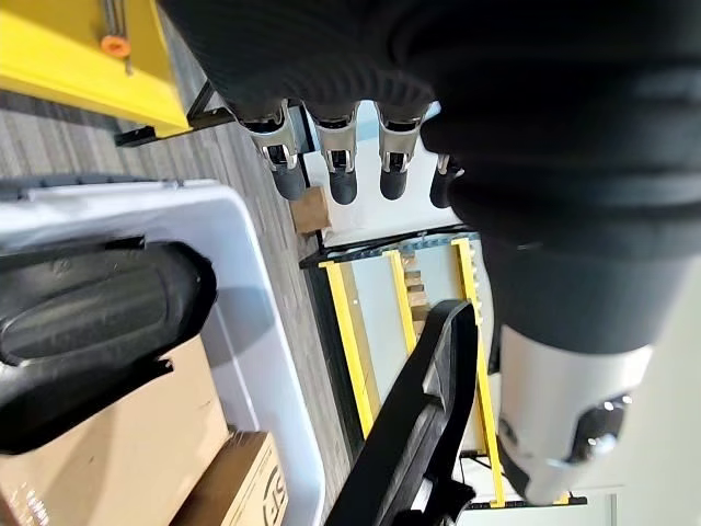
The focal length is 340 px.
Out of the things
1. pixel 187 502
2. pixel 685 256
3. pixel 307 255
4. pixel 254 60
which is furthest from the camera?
pixel 307 255

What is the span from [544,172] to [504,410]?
5.5cm

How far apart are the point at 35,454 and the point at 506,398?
0.348 meters

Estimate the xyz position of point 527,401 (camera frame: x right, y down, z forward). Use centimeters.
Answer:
(3.5, 2.5, 7.2)

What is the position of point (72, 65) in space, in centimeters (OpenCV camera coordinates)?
(-41.1, -31.3, 49.0)

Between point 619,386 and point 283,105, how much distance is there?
0.121m

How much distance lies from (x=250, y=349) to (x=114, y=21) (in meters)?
0.591

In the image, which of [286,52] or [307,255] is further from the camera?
[307,255]

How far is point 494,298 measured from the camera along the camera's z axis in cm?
7.0

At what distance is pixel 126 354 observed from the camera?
34.0 centimetres

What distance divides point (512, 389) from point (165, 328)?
0.400 m

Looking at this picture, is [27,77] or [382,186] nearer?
[382,186]

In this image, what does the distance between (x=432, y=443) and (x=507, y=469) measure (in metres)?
0.093

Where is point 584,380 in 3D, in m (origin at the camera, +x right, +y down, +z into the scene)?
(0.041, 0.018, 0.063)

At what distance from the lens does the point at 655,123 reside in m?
0.043

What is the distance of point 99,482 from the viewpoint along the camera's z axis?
0.992ft

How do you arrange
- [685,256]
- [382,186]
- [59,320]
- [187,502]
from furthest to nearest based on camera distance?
1. [187,502]
2. [59,320]
3. [382,186]
4. [685,256]

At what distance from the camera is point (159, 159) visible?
845 mm

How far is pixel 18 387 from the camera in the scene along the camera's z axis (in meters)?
0.246

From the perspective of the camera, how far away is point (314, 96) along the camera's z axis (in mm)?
85

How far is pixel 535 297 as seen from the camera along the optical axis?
0.199 feet

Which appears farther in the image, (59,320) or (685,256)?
(59,320)

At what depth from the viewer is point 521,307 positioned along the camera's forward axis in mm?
63
